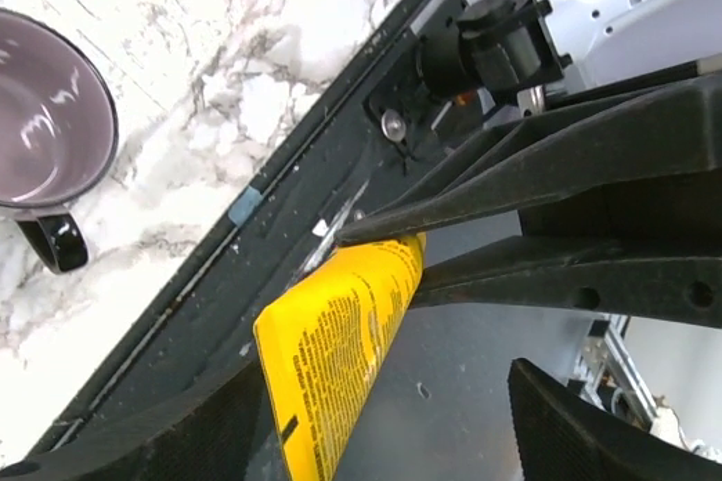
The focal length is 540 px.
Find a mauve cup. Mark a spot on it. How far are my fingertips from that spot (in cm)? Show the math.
Where the fingertips would meet: pixel (383, 369), depth ≈ 14.9 cm
Mauve cup: pixel (39, 118), depth ≈ 31.7 cm
Ahead = object depth − fingertip depth = 31.7 − 14.9 = 16.8 cm
Right of the fingertips ≈ -21.2 cm
Down from the fingertips ≈ -12.7 cm
Straight-line distance = √(ahead² + right² + down²) = √(16.8² + (-21.2)² + (-12.7)²) = 29.9 cm
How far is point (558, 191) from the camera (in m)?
0.158
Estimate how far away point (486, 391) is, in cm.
65.5
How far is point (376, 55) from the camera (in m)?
0.515
